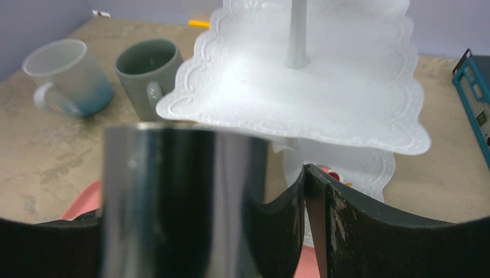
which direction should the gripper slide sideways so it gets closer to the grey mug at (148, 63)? left
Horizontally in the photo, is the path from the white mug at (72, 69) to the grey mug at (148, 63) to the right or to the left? right
